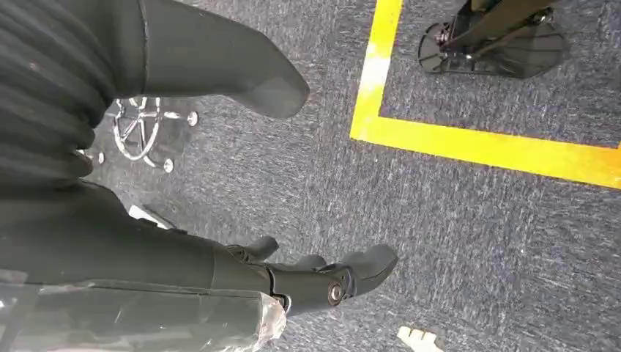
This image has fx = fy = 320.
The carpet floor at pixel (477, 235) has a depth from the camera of 576mm.
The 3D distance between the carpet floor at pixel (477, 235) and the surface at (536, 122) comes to 217mm.
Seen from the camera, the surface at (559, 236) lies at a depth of 513mm.
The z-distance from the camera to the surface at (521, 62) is 527mm.
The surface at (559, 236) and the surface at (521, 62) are 295mm apart.
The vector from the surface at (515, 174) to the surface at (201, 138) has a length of 819mm.
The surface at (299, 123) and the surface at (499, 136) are 427mm apart.
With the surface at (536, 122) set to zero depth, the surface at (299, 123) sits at 252mm.
